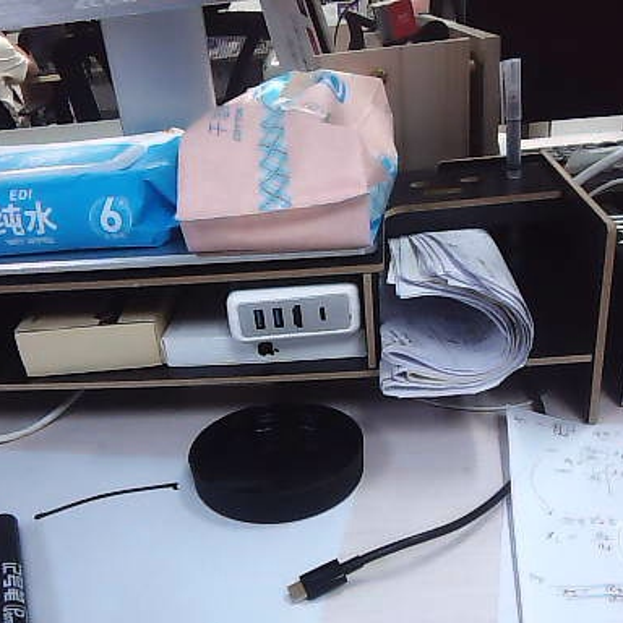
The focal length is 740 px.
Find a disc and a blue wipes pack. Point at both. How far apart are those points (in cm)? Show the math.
Disc: pixel (276, 463), depth: about 41.4 cm
Blue wipes pack: pixel (21, 201), depth: about 42.4 cm
Offset in the image plane: about 20.9 cm
Depth offset = 42.4 - 41.4 = 1.0 cm
Distance = sqrt(offset in the image plane^2 + depth offset^2) = sqrt(20.9^2 + 1.0^2) = 20.9 cm
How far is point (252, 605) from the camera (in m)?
0.332
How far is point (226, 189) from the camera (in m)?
0.398
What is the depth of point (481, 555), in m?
0.346
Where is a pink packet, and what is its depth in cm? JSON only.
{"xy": [287, 154], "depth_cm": 40.3}
